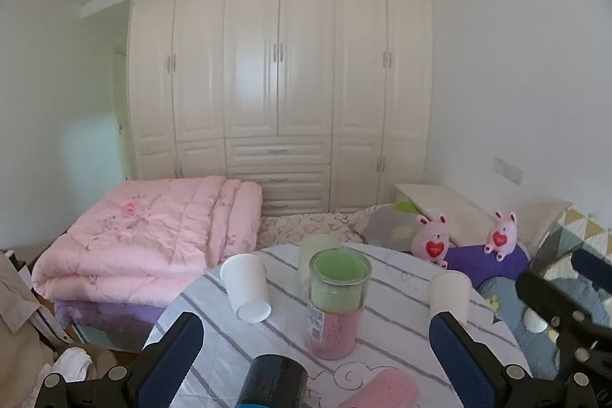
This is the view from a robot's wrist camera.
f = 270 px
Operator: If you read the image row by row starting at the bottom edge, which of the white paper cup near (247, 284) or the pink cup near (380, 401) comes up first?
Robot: the pink cup
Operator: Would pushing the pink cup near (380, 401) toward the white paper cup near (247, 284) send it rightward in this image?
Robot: no
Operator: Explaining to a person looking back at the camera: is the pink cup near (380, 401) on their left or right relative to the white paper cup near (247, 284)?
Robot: left
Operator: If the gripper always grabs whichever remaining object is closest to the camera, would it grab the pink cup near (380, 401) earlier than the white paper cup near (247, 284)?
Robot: yes
